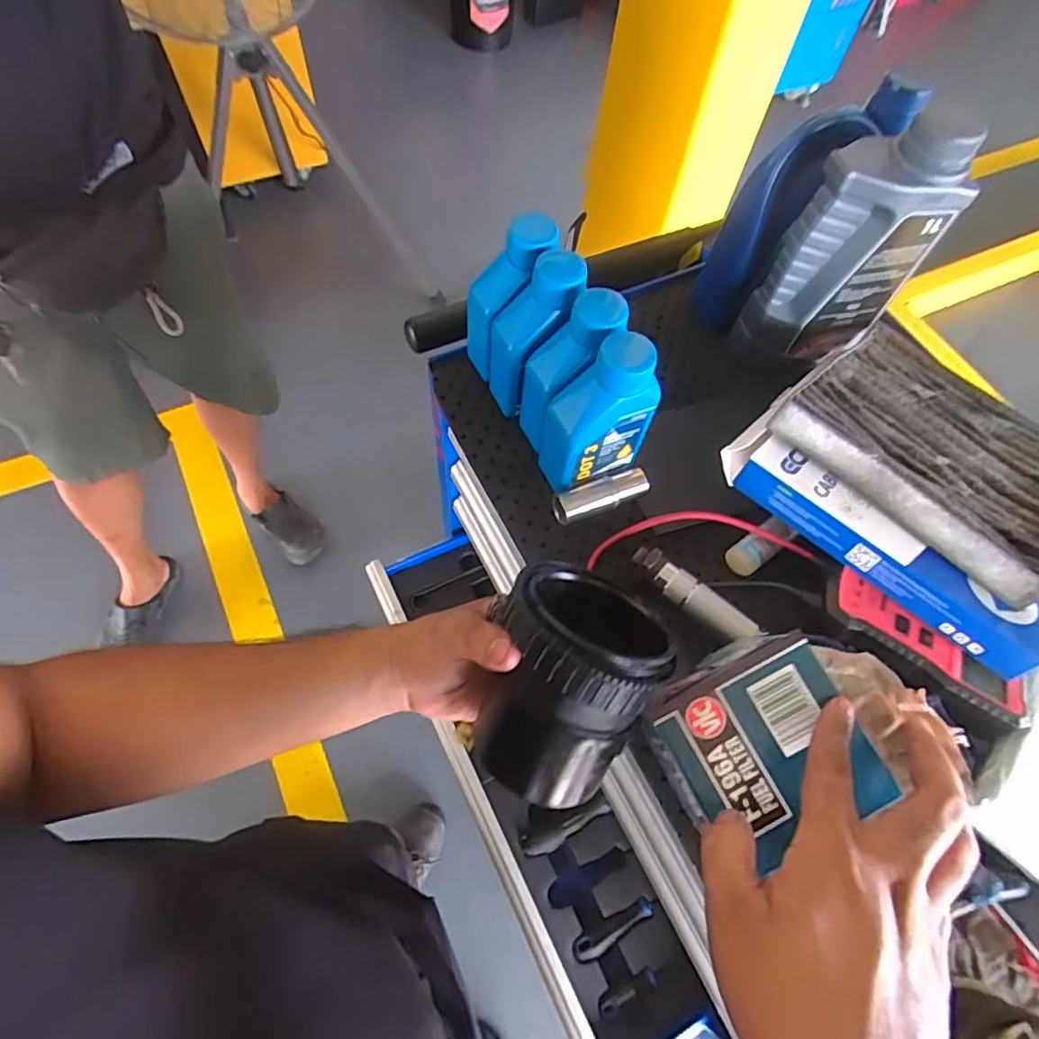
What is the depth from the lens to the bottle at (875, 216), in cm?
50.8
